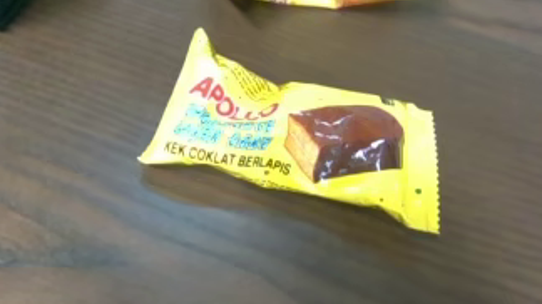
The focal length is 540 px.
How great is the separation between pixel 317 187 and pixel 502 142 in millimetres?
103

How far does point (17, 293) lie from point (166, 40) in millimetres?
127

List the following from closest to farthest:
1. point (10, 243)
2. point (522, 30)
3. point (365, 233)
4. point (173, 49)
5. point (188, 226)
point (10, 243), point (188, 226), point (365, 233), point (173, 49), point (522, 30)

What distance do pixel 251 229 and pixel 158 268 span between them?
3.9 centimetres

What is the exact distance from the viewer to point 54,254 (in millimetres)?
175

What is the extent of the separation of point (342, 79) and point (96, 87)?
4.31 inches

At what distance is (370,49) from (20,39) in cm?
15.9

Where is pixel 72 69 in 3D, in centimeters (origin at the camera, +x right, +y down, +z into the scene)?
(-8.2, -3.5, 21.7)

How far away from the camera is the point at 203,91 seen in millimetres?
195

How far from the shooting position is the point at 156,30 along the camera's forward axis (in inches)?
9.48

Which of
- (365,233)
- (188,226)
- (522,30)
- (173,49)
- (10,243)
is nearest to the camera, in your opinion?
(10,243)

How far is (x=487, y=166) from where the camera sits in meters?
0.252

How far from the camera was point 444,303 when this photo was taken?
210 millimetres

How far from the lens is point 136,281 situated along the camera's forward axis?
0.586ft

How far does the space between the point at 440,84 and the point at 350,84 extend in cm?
4.5

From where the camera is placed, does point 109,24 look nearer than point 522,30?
Yes

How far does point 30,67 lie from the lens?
8.33 inches

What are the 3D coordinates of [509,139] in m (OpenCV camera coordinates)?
(0.104, -0.005, 0.265)

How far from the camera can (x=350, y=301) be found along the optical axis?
19.9cm

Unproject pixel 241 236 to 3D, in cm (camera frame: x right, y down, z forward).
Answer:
(-1.1, 3.1, 19.9)

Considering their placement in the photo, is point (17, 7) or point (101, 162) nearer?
point (101, 162)

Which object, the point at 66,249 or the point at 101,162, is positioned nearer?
the point at 66,249

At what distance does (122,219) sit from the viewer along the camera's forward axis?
0.189 metres
